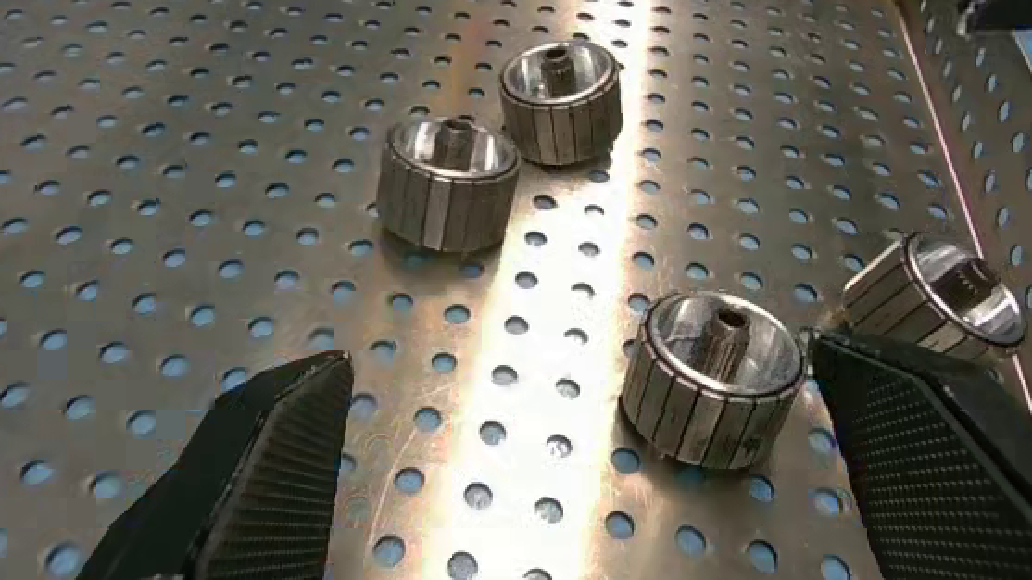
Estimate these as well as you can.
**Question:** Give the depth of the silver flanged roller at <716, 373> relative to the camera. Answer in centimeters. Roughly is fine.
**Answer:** 14 cm

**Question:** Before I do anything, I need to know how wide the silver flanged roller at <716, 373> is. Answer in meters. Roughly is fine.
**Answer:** 0.03 m

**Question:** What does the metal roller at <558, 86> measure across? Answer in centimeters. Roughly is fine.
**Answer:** 3 cm

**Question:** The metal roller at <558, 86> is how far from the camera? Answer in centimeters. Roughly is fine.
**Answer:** 21 cm

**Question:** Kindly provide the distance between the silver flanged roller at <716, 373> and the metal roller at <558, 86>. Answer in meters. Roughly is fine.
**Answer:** 0.10 m

